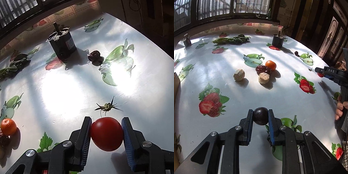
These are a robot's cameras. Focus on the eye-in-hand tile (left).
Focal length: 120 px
What's the depth of the spot at pixel (62, 13) in this frame? Tell me briefly.

Approximately 47.5 cm.

For my depth test, please say which of the red tomato at (106, 133) and the dark can at (62, 45) is the farther object. Tell me briefly.

Looks like the dark can.

What depth would a depth sensor at the camera report for the dried green calyx at (107, 106)? Tell me briefly.

Around 16.5 cm.

I want to know how far the spot at pixel (38, 24) is from the camera. Tell me briefly.

I'd say 50.2 cm.

Is the distance from the camera to the spot at pixel (22, 82) smaller than the distance from the camera to the spot at pixel (127, 119)? Return a boolean.

false

What's the camera depth reading for the spot at pixel (31, 90)? Tell me briefly.

Maybe 26.3 cm.

Let me check the distance from the spot at pixel (166, 44) to the dried green calyx at (107, 106). Tell me briefly.

roughly 122.7 cm

Determine whether the spot at pixel (19, 33) is positioned at a distance of less than 74 cm from the camera. Return a boolean.

false

